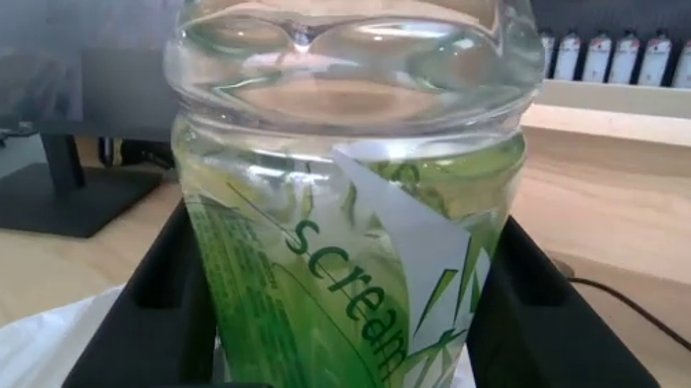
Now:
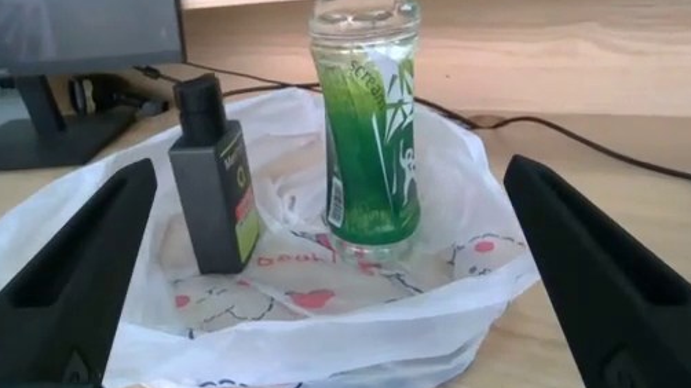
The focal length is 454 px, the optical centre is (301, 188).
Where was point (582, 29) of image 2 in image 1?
[683, 185]
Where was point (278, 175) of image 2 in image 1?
hidden
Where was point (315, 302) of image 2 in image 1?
out of view
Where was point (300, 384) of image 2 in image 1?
out of view
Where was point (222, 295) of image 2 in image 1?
out of view
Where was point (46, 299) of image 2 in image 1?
on the gripper
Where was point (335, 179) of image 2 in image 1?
hidden
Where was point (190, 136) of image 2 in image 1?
hidden
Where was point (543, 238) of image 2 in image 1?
on the gripper
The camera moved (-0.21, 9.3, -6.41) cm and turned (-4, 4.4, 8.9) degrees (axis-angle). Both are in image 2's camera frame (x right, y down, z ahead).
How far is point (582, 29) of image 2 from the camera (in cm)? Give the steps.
In image 1: (683, 185)
Lens distortion: small
With the camera's turn undone = (683, 185) rotated by (4, -4.4, -8.9) degrees = (622, 101)
Disparity in y = 101 - 29 = 72 px
Pixels from centre = 101 - 188 = -87 px
Depth = (focal length * move down - pixels from centre * move ahead) / disparity = (454 * 9.3 - (-87) * (-6.41)) / 72 = (4222.2 - 557.67) / 72 = 3664.53 / 72 = 50.9 cm
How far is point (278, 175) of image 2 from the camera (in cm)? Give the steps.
In image 1: hidden, so can't triangulate
Depth by eye ~ 40.6 cm
